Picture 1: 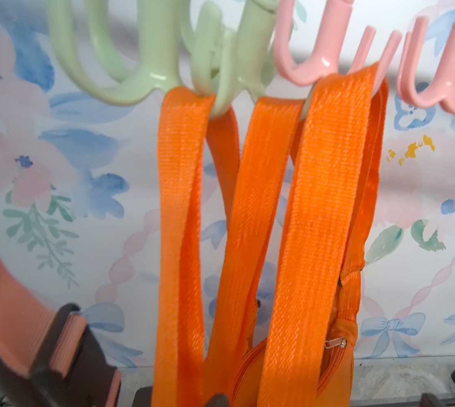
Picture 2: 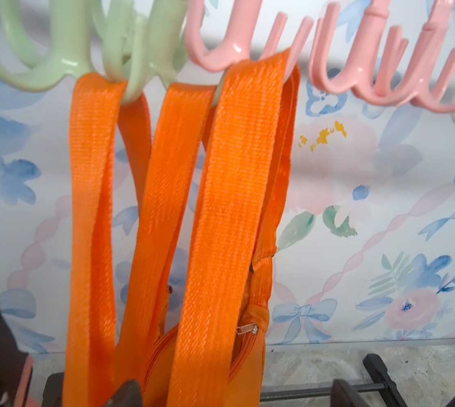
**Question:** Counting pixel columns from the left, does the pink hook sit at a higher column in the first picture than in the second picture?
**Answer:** yes

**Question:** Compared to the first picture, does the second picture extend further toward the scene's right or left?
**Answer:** right

